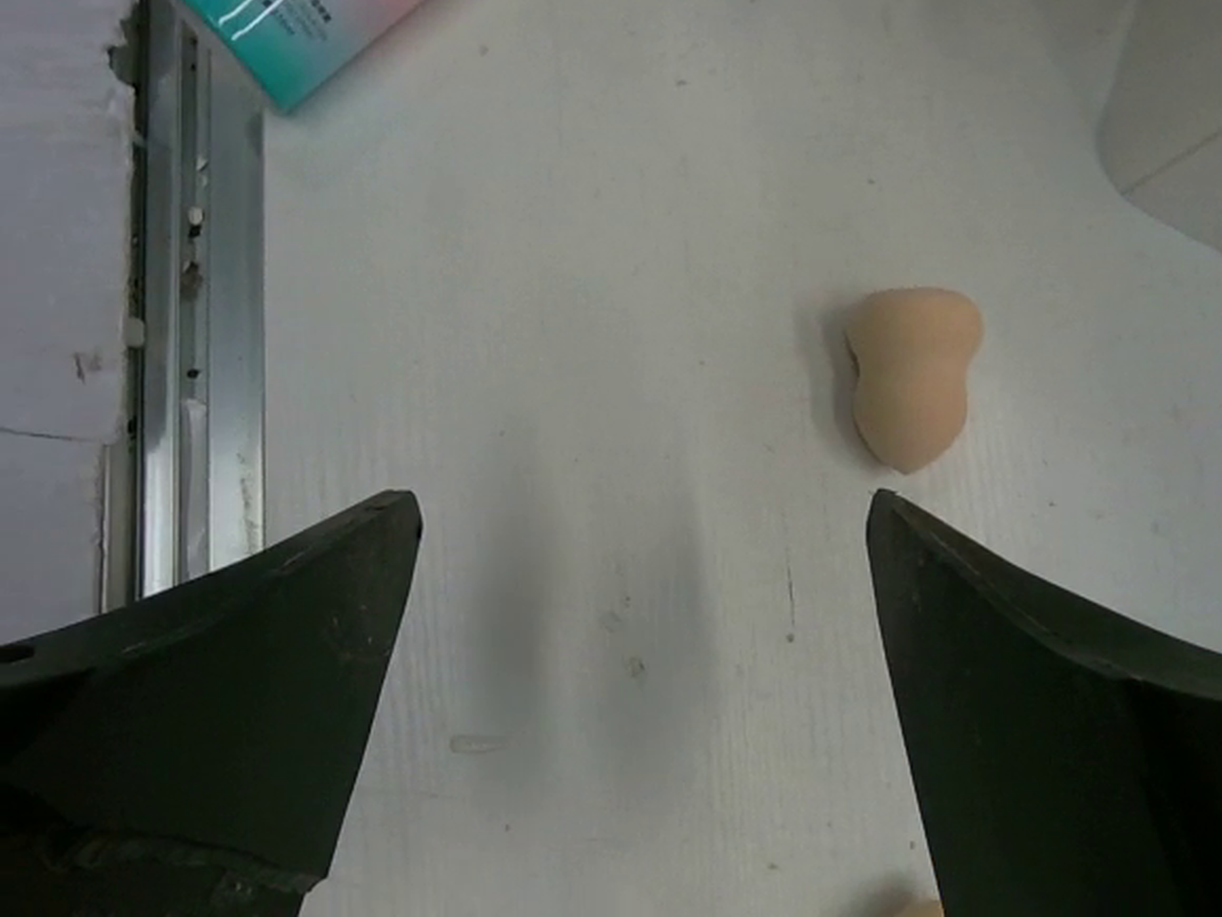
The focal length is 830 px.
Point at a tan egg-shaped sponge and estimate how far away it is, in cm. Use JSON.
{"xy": [915, 338], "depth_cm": 23.8}
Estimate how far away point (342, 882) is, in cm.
22.8
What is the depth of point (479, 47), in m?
0.270
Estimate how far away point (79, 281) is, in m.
0.241
